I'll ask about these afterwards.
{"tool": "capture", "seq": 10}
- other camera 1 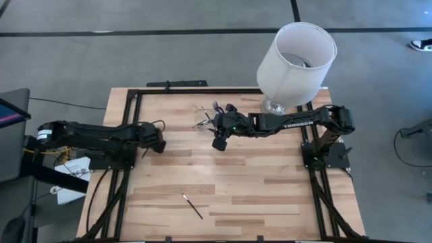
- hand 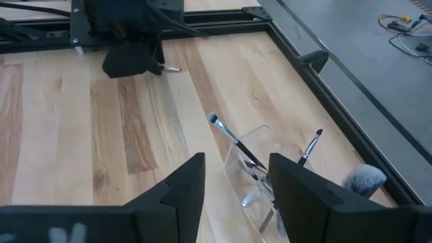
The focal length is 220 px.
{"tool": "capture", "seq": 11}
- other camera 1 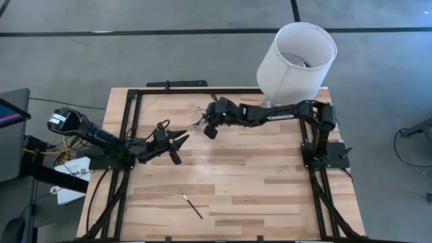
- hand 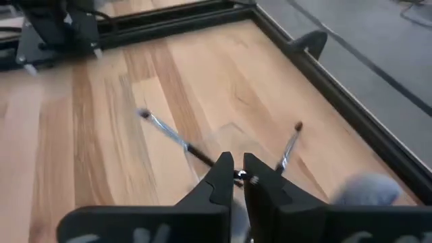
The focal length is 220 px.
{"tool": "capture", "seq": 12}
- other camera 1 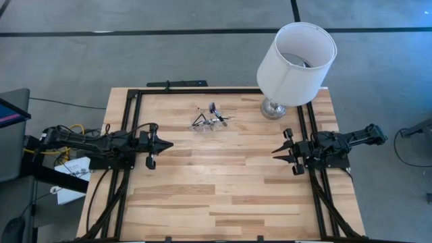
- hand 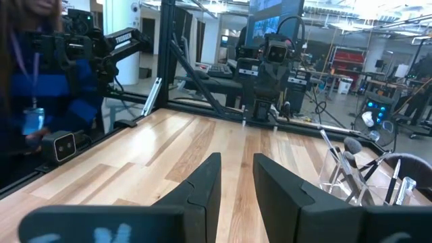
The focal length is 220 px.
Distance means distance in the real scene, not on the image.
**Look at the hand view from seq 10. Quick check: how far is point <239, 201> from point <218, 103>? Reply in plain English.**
Estimated: 16.8 cm.

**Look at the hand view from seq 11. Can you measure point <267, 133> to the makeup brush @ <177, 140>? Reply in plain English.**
It's about 11.7 cm.

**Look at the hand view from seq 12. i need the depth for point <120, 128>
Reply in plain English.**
Roughly 57.0 cm.

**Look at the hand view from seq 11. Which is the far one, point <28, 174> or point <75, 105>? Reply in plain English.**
Farther: point <75, 105>

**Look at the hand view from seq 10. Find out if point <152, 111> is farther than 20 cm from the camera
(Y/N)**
Y

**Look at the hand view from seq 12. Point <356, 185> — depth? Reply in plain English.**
Roughly 34.7 cm.

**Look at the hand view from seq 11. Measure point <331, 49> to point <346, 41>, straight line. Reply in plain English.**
My estimate is 20.6 cm.

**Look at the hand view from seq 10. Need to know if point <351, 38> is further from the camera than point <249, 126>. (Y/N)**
Y

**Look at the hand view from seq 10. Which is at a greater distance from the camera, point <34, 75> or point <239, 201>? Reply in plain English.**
Point <34, 75> is the farther one.

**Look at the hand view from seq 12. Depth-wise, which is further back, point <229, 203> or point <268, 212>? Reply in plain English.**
Point <229, 203> is more distant.

